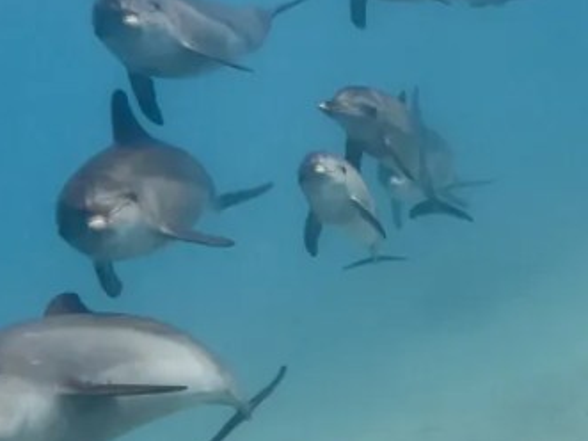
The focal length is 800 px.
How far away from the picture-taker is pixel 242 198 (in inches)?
256

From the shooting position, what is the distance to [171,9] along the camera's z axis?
6.48m

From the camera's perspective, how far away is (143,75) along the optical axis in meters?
6.75

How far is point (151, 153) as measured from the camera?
5.68 meters

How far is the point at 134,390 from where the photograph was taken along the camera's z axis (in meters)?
3.21

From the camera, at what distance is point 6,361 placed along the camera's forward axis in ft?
11.2

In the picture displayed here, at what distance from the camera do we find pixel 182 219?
579 cm

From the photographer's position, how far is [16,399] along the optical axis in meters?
3.29

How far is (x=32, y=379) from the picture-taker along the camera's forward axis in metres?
3.41
